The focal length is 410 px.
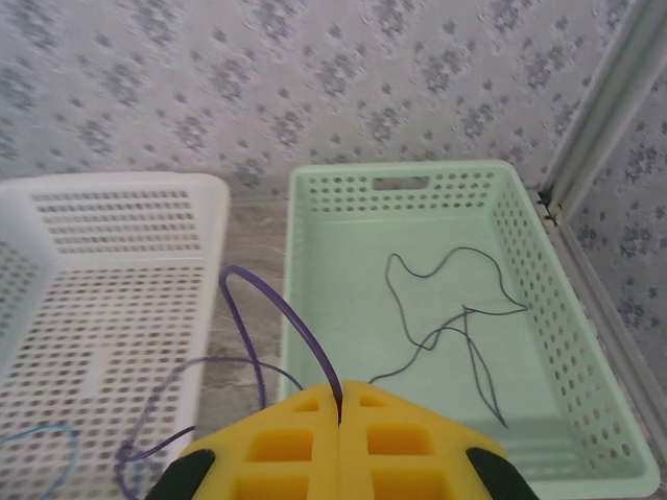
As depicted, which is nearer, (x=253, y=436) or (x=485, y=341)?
(x=253, y=436)

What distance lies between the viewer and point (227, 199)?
1.329 feet

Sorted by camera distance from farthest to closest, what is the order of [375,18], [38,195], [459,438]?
[38,195], [375,18], [459,438]

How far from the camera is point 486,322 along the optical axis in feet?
1.39

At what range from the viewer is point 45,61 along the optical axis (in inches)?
16.40

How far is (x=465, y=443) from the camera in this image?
6.5cm

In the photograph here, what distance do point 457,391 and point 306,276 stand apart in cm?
19.6

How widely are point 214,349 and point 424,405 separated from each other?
0.700 ft

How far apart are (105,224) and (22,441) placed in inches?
8.64

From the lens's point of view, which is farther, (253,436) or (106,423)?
(106,423)

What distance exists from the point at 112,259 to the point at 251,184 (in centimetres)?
19.6

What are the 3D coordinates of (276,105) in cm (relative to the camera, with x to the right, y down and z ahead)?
(-6.6, -16.6, 46.9)

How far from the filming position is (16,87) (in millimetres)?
435

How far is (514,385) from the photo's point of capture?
0.38 metres

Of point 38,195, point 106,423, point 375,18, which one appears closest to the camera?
point 106,423

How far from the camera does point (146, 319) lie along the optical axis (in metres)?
0.43

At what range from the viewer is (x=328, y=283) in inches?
17.99

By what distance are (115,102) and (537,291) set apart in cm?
49.7

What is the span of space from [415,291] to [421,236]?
82 millimetres

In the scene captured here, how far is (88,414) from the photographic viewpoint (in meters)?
0.37

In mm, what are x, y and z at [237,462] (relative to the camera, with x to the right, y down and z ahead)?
(-14, 32, 61)

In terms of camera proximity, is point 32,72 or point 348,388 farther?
point 32,72

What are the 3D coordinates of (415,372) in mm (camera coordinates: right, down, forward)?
(80, 118, 392)
